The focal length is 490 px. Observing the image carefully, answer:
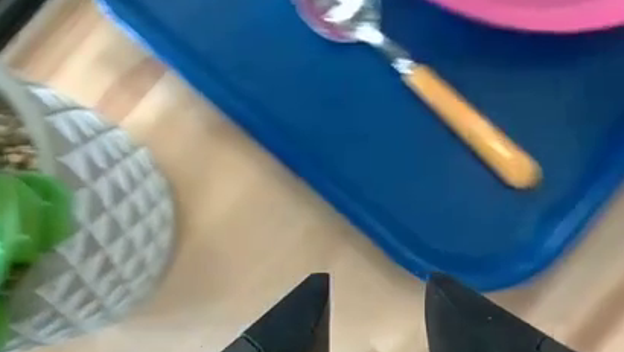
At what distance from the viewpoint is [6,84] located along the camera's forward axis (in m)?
0.199

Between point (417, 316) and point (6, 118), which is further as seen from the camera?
point (417, 316)

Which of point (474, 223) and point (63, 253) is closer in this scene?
point (63, 253)

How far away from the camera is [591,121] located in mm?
292

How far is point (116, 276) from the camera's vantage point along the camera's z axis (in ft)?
0.786

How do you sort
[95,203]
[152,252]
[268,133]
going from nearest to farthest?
[95,203] < [152,252] < [268,133]

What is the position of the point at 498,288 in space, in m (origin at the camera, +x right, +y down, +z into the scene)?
(0.103, 0.062, 0.264)

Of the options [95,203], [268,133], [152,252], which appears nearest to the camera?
[95,203]

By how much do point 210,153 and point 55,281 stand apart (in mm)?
138

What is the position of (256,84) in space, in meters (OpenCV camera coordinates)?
(-0.034, -0.057, 0.317)

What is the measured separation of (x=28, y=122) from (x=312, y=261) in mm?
168

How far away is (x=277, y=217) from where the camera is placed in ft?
1.003

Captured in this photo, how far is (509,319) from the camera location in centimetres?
7.9

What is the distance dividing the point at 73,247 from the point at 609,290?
0.936ft

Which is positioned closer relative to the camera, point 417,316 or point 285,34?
point 417,316

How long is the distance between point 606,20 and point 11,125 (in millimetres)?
294

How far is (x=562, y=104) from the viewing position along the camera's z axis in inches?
11.63

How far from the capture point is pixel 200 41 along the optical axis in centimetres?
32.5

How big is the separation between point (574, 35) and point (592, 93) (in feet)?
0.125

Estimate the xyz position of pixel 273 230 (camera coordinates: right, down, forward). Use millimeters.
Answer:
(-24, 34, 305)

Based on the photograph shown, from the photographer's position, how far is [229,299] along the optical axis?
11.87 inches

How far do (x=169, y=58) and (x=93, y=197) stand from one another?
0.121 meters

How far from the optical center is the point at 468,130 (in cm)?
29.0
